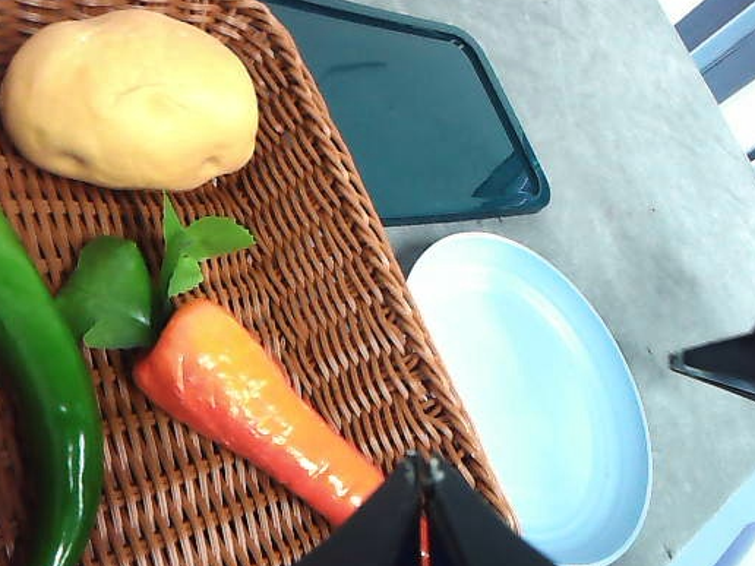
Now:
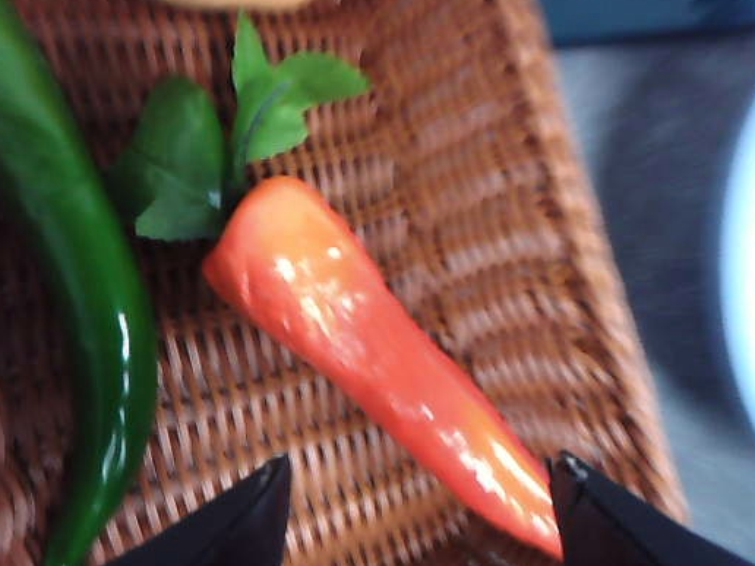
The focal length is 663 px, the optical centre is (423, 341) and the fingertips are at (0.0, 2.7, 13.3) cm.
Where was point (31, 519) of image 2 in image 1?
out of view
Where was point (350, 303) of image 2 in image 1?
[262, 387]
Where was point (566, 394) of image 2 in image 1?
[423, 451]
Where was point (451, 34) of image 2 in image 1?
[310, 206]
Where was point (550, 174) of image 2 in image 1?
[393, 294]
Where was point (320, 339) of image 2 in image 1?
[241, 414]
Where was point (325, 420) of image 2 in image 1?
[232, 499]
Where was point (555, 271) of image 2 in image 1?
[404, 361]
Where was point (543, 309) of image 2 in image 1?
[399, 390]
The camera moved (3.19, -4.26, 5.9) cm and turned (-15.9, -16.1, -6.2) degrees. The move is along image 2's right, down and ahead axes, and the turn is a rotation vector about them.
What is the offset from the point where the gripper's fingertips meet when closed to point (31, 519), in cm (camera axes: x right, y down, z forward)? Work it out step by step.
Match in image 1: out of view, so can't triangulate
Depth by eye ≈ 16.9 cm
Right of the camera = (x − centre x) × depth / focal length = (31 − 423) × 16.9 / 663 = -10.0 cm
Down from the camera = (y − centre y) × depth / focal length = (519 − 341) × 16.9 / 663 = 4.5 cm
Offset = (right, down, depth) − fingertips = (-10.0, 4.5, 16.9) − (0.0, 2.7, 13.3) = (-10.0, 1.8, 3.6) cm
If I closed now, would that point be between the fingertips? no
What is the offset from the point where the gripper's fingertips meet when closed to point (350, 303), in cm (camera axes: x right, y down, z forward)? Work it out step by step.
Match in image 1: (262, 387)
Lens distortion: small
Corrected for the turn = (262, 387) rotated by (15.9, 16.1, 6.2) degrees = (457, 194)
Shift in y = 194 − 303 = -109 px
Pixels from centre = 194 − 341 = -147 px
Depth = (focal length × move down − pixels from centre × move ahead) / shift = (663 × (-4.26) − (-147) × 5.9) / (-109) = (-2824.38 − (-867.3)) / (-109) = -1957.08 / (-109) = 18.0 cm
Right of the camera = (x − centre x) × depth / focal length = (350 − 423) × 18.0 / 663 = -2.0 cm
Down from the camera = (y − centre y) × depth / focal length = (303 − 341) × 18.0 / 663 = -1.0 cm
Offset = (right, down, depth) − fingertips = (-2.0, -1.0, 18.0) − (0.0, 2.7, 13.3) = (-2.0, -3.7, 4.7) cm
If I closed now, would that point be between the fingertips? no
